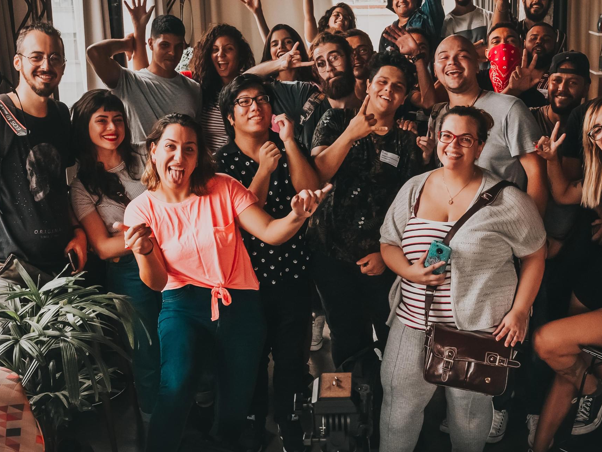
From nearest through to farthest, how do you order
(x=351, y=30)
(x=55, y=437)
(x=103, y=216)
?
(x=55, y=437), (x=103, y=216), (x=351, y=30)

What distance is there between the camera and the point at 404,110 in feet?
9.75

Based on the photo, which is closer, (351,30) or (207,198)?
(207,198)

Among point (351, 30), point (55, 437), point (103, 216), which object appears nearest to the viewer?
point (55, 437)

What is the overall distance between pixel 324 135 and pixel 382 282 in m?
0.64

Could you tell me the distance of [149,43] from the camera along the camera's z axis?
144 inches

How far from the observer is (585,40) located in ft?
24.2

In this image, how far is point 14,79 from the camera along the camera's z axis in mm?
3470

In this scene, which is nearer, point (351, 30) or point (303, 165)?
point (303, 165)

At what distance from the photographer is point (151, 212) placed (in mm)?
2577

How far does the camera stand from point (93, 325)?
7.88 ft

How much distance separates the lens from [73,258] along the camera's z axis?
2841 mm

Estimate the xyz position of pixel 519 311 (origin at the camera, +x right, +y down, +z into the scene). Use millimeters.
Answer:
(762, 299, 2469)

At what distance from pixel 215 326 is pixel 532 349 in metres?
1.51

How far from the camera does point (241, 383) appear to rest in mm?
2664

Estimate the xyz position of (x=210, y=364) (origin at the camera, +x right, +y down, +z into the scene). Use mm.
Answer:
(-359, 547, 2883)

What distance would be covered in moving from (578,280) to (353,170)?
103 cm

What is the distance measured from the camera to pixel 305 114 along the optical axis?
10.6 ft

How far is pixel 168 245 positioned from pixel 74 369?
0.53 metres

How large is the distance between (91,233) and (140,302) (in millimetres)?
341

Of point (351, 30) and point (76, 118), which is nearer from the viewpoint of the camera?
point (76, 118)

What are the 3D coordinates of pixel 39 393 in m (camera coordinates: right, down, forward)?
(-0.85, 0.54, 2.40)

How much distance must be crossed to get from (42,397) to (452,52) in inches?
76.6
